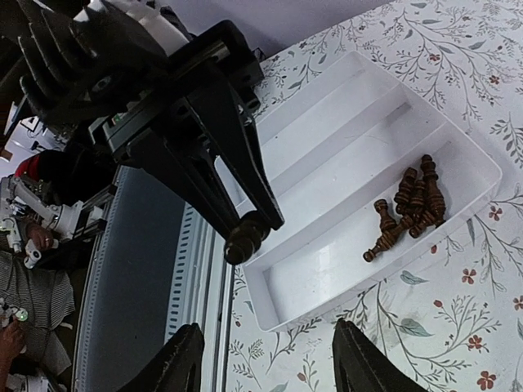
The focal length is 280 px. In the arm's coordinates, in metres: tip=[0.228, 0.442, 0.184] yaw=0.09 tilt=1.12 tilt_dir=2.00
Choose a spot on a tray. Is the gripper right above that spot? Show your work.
Tray: at (340, 143)
Spot straight below the gripper: (377, 336)
Offset right in the picture ≈ 0.002 m
Offset up in the picture ≈ 0.216 m
Picture right, in the arm's axes = (cos(yaw), sin(yaw)) = (cos(0.09), sin(0.09)) = (0.996, 0.090)
Picture up, in the arm's axes = (-sin(yaw), cos(yaw)) = (-0.090, 0.996)
Move = offset right × picture right + offset up × picture up = 0.002 × (0.996, 0.090) + 0.216 × (-0.090, 0.996) = (-0.017, 0.215) m
New position = tip + move = (0.228, 0.442) + (-0.017, 0.215) = (0.211, 0.657) m
Distance to move = √((-0.017)² + 0.215²) = 0.216 m
Lined up (within 0.02 m)? 0.216 ≥ 0.02, so no
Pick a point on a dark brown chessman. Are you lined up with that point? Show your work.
Dark brown chessman: at (405, 188)
Spot straight below the gripper: (377, 336)
Offset right in the picture ≈ 0.057 m
Offset up in the picture ≈ 0.127 m
Picture right, in the arm's axes = (cos(yaw), sin(yaw)) = (cos(0.09), sin(0.09)) = (0.996, 0.090)
Picture up, in the arm's axes = (-sin(yaw), cos(yaw)) = (-0.090, 0.996)
Move = offset right × picture right + offset up × picture up = 0.057 × (0.996, 0.090) + 0.127 × (-0.090, 0.996) = (0.045, 0.132) m
New position = tip + move = (0.228, 0.442) + (0.045, 0.132) = (0.273, 0.574) m
Distance to move = √(0.045² + 0.132²) = 0.139 m
Lined up (within 0.02 m)? 0.139 ≥ 0.02, so no
